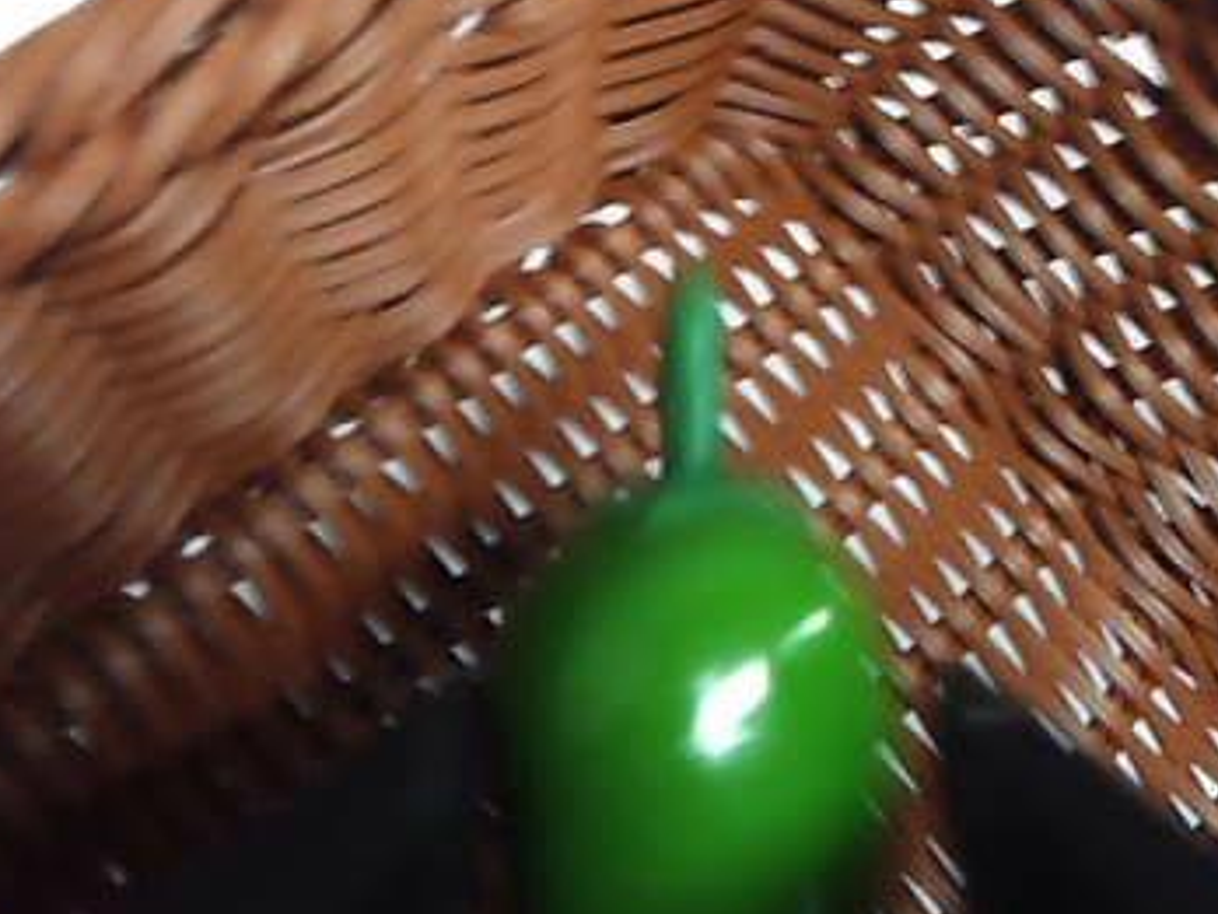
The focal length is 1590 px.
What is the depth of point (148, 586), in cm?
22.6
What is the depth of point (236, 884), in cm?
9.4
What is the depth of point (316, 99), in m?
0.177
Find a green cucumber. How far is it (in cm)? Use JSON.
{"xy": [687, 733], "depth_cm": 11.8}
